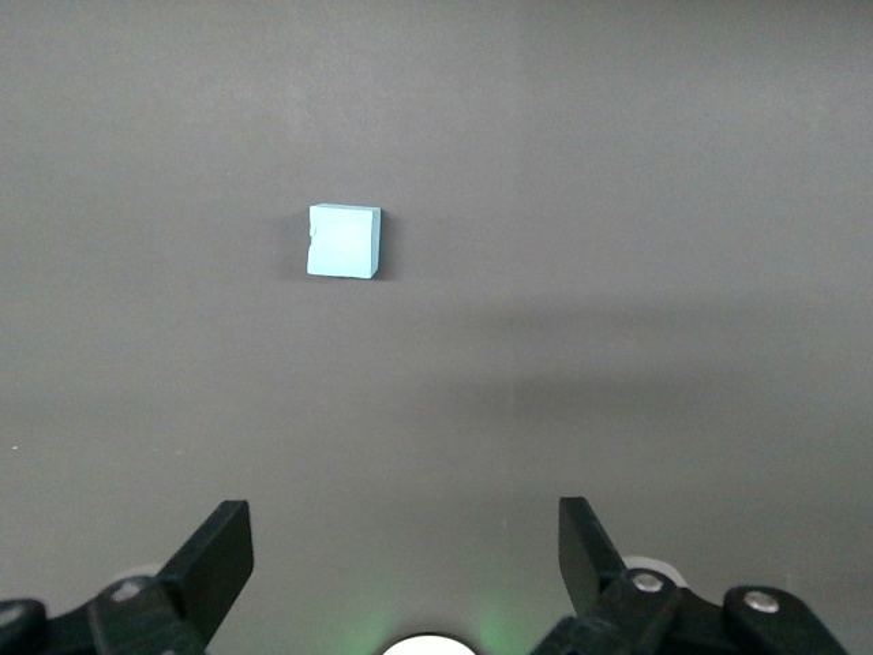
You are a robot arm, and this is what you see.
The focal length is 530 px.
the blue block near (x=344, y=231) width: 6.1 cm
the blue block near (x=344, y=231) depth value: 47.9 cm
